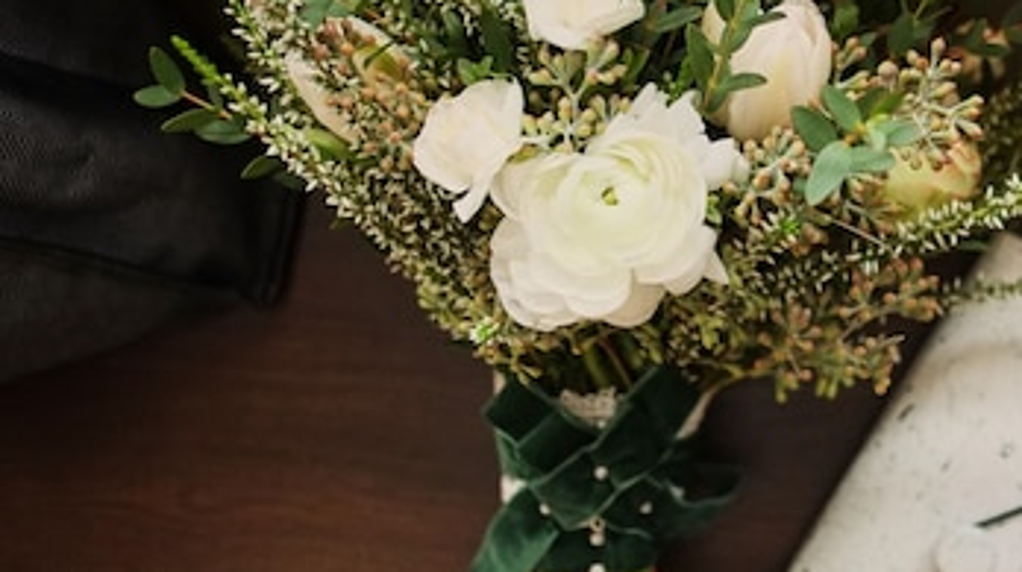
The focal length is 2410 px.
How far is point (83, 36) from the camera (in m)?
0.908
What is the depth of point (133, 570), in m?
1.013
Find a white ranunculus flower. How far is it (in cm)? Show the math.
Pixel: (612, 218)
Opposite edges: (503, 303), (726, 139)
Size in pixels = √((726 − 503)² + (303 − 139)²) = 277 px
True size ≈ 8.6 cm
Distance = focal length × true size / size in pixels = 2410 × 8.6 / 277 = 74.8 cm
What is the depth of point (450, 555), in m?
1.007
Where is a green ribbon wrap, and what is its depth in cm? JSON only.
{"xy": [591, 488], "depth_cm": 91.0}
